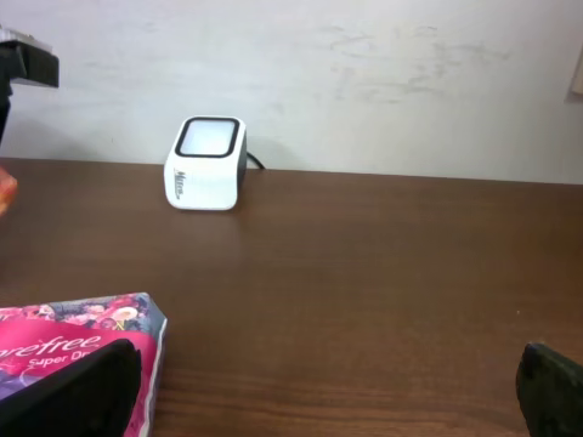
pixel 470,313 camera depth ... 13.5 inches.
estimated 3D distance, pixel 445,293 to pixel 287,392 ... 7.2 inches.
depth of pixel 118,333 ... 10.2 inches.
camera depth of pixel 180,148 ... 20.4 inches.
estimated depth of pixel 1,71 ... 9.4 inches.
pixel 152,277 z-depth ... 15.8 inches.
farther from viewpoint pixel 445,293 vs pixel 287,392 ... Pixel 445,293.
